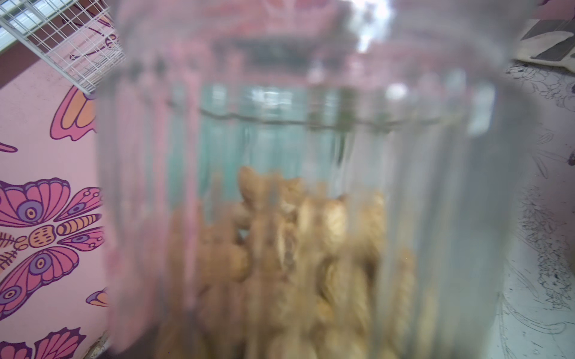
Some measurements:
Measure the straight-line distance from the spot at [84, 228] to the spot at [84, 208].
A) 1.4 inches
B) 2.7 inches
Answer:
A) 1.4 inches
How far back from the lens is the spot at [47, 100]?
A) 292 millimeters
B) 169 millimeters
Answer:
A) 292 millimeters
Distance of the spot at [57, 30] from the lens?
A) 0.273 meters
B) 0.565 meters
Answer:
A) 0.273 meters
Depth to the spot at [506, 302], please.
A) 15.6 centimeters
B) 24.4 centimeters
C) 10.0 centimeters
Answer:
B) 24.4 centimeters
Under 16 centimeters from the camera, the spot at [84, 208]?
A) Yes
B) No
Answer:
B) No
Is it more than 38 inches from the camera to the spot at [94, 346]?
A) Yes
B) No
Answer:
B) No
